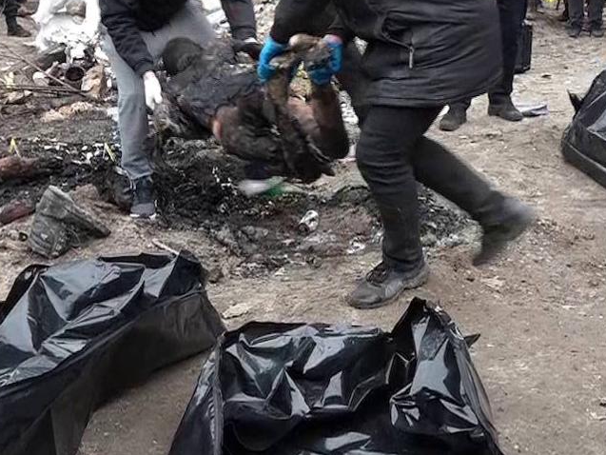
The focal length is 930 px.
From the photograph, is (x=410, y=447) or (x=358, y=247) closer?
(x=410, y=447)

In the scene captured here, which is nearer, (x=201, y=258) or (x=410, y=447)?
(x=410, y=447)

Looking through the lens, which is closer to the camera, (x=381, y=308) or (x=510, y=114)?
(x=381, y=308)

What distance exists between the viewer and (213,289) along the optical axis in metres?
3.81

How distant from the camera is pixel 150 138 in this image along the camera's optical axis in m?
4.60

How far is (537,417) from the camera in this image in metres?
2.99

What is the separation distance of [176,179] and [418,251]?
1584 millimetres

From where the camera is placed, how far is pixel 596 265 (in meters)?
4.05

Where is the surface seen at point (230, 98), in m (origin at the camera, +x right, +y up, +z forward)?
(-0.32, 0.57, 4.07)

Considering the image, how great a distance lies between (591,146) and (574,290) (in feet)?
4.32

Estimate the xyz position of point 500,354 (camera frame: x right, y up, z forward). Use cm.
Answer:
(69, -44, 333)

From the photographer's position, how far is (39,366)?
99.7 inches

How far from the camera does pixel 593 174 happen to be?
4.88 meters

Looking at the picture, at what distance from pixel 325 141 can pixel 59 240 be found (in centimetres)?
123

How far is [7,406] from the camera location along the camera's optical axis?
2330 mm

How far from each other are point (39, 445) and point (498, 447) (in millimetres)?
1191

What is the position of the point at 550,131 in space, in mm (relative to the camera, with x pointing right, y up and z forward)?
(1485, 579, 5741)

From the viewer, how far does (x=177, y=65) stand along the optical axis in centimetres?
434

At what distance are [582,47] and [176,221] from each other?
524 centimetres

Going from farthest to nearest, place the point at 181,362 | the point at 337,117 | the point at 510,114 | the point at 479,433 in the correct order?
the point at 510,114, the point at 337,117, the point at 181,362, the point at 479,433

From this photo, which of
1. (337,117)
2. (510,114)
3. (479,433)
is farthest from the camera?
(510,114)

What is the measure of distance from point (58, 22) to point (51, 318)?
5285 mm

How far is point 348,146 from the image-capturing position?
4.14m
